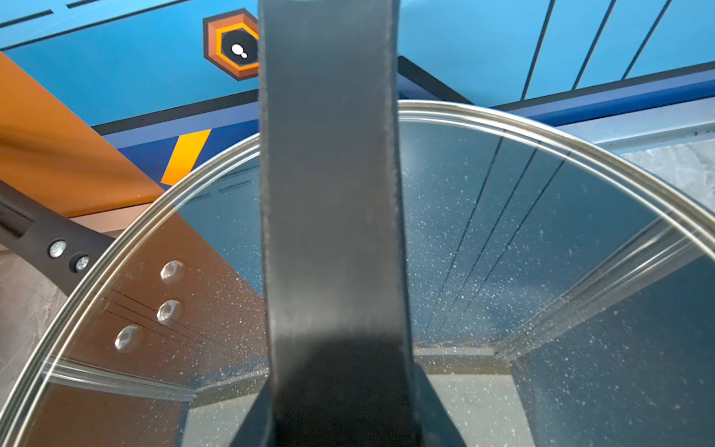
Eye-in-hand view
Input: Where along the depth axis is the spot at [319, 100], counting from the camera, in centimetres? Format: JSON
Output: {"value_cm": 7.8}
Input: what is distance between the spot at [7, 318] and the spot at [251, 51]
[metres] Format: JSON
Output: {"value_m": 0.295}
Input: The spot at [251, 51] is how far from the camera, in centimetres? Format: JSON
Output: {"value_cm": 20.0}
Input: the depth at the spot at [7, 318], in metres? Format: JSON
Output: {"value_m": 0.278}
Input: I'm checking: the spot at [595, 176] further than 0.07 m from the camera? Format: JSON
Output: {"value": true}
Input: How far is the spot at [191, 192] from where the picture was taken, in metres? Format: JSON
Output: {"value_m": 0.171}
